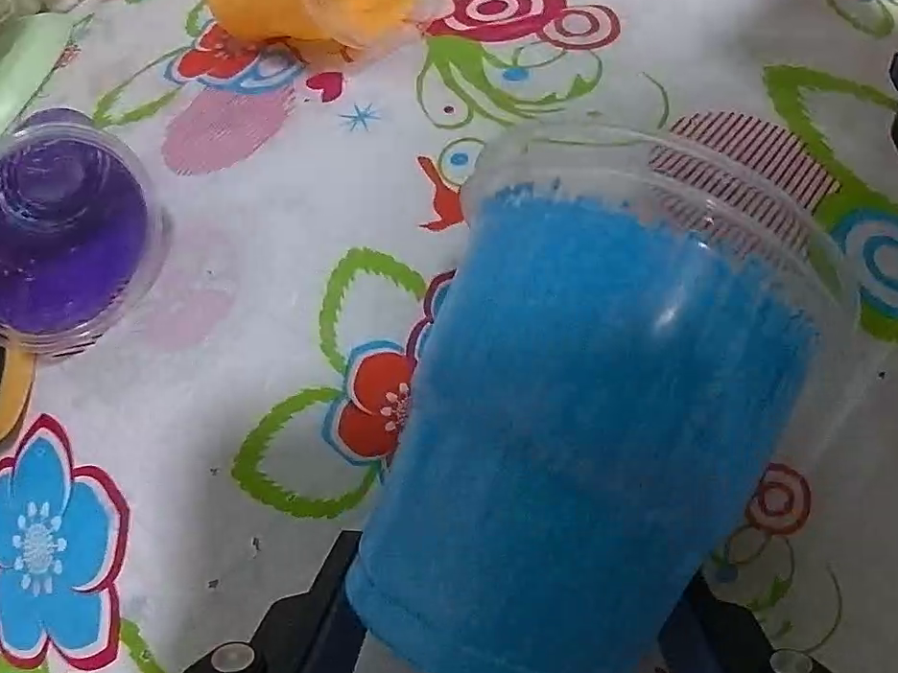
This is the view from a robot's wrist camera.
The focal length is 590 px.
Input: Suppose a person claims the purple cup located at [59, 231] is farther from the lens than the blue cup located at [640, 313]. Is that person right or wrong?
Output: Right
Input: Suppose the purple cup located at [59, 231] were placed in the blue cup located at [640, 313]'s spot. Would it appear larger in the camera image than it does now?
Output: Yes
Input: Were this image turned on its side clockwise, would the purple cup located at [59, 231] be shown above or below the blue cup located at [640, 313]?
Output: Above
Input: Suppose the purple cup located at [59, 231] is centered in the frame; which way should the camera turn to center the blue cup located at [640, 313] instead, left or right?
Output: Right
